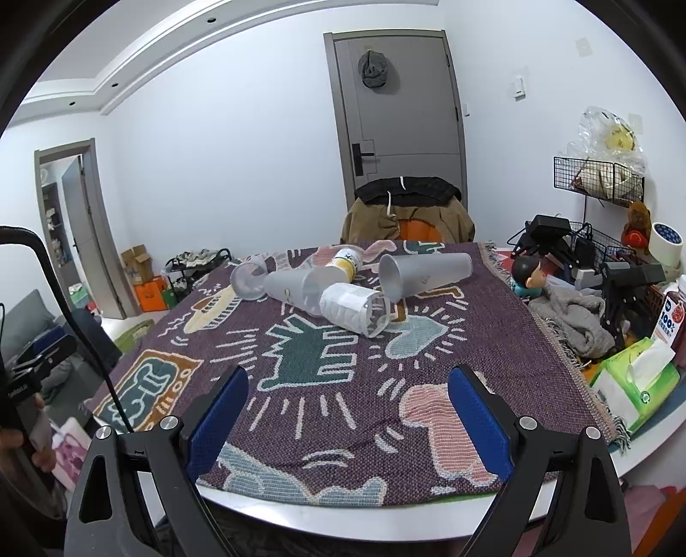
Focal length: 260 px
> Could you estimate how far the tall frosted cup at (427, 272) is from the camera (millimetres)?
Roughly 451 mm from the viewpoint.
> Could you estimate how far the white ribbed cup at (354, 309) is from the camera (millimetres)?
Roughly 372 mm from the viewpoint.
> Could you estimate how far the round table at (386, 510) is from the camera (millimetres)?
Roughly 170 mm from the viewpoint.
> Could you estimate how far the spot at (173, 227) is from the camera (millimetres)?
Roughly 1977 mm from the viewpoint.
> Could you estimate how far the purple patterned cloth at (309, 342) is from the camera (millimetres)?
Roughly 400 mm from the viewpoint.
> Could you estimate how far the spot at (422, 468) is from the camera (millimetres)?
Roughly 199 mm from the viewpoint.
